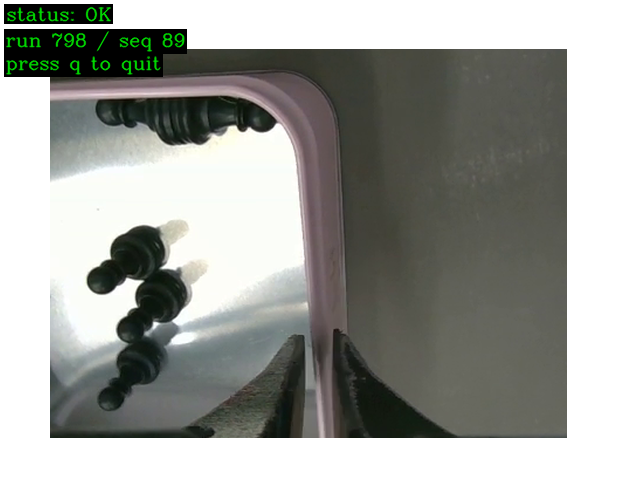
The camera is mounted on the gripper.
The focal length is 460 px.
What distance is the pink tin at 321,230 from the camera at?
~12.6 cm.
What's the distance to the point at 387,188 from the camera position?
~17.3 cm.
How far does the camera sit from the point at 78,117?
~18.0 cm.
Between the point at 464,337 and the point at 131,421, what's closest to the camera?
The point at 464,337.
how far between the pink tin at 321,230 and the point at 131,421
~17.4 cm.
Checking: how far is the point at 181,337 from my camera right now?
~20.8 cm.
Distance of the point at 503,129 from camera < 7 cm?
No.
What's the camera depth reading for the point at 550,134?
~15.5 cm.
